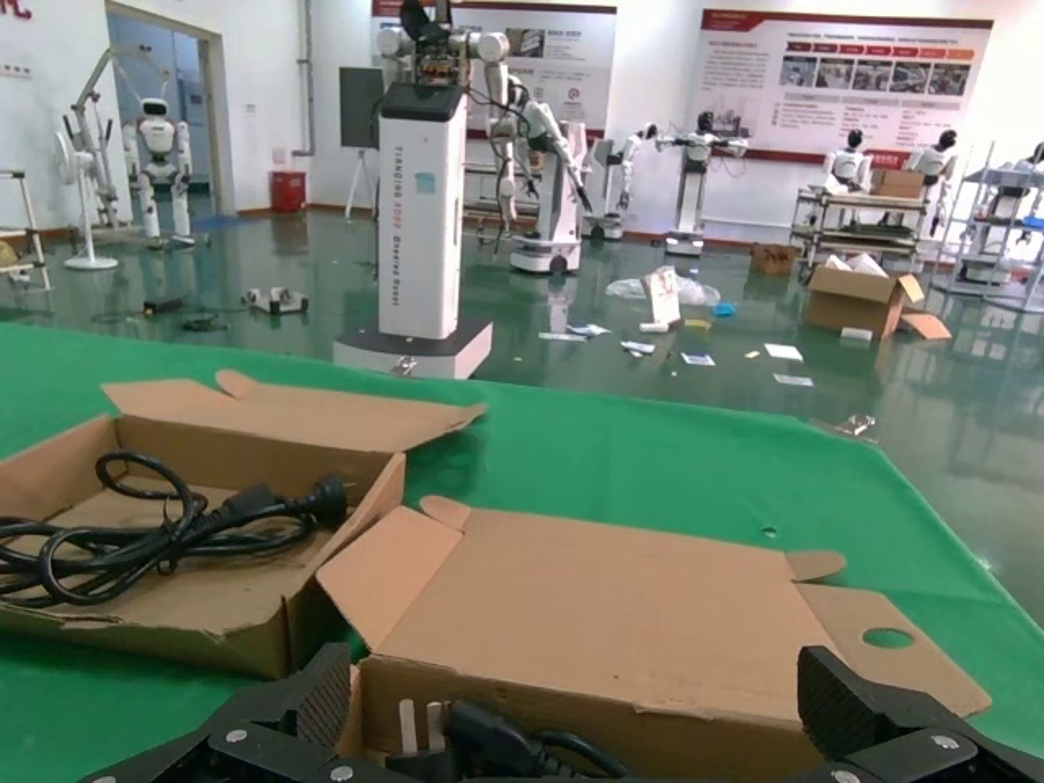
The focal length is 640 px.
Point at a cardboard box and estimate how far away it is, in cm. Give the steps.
Pixel: (646, 643)
Edge pixels: (349, 620), (963, 673)
Apparent size = sqrt((963 - 349)**2 + (673 - 620)**2) = 616 px
Real size ~ 30.1 cm
Distance = focal length * real size / apparent size = 640 * 30.1 / 616 = 31.3 cm
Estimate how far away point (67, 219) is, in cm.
478.1
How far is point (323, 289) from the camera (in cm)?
444.4
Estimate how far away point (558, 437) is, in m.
0.65
